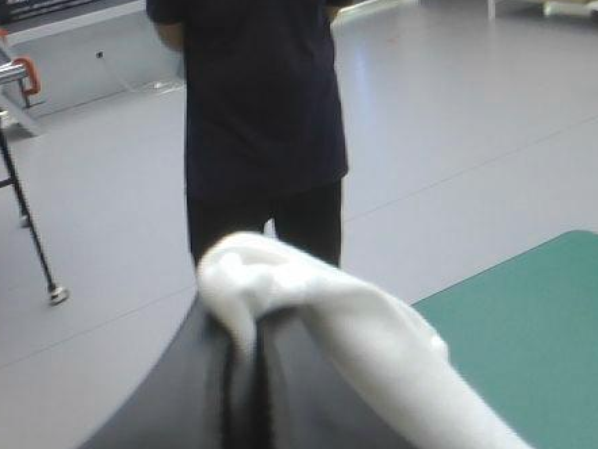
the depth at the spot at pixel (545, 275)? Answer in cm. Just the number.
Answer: 109.1
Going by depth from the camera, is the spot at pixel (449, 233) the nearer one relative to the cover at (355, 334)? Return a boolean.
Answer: false
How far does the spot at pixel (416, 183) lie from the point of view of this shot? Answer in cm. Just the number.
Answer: 326.8
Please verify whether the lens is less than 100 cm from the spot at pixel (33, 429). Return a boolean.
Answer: false
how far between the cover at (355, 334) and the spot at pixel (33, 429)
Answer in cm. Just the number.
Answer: 245.2
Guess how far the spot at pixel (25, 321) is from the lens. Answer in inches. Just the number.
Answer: 113.5
